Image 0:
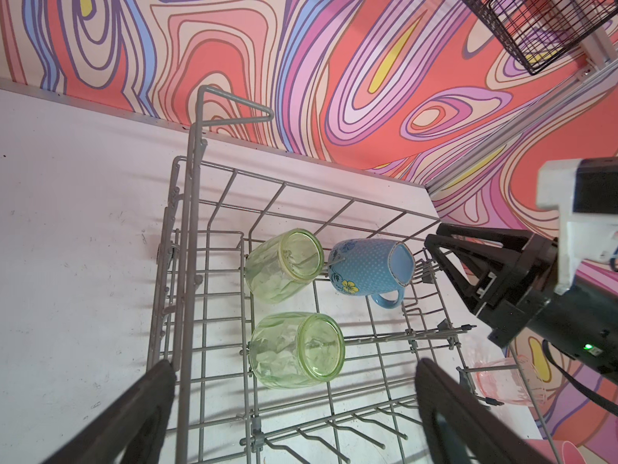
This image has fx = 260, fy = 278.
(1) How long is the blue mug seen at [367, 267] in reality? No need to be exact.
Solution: 12 cm
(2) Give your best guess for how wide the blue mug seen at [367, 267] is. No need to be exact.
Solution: 8 cm
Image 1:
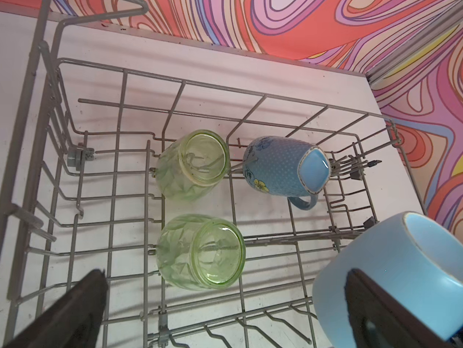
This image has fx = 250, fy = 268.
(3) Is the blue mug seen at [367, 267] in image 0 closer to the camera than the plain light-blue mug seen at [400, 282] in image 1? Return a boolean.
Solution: False
